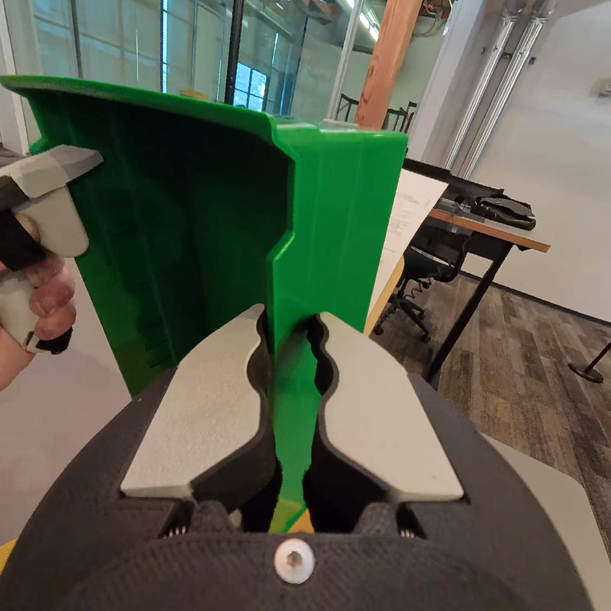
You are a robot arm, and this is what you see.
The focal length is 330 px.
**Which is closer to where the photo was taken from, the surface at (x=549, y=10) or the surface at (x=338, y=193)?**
The surface at (x=338, y=193).

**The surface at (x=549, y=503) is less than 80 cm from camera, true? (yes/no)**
Yes.

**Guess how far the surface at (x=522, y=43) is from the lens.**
346 cm.

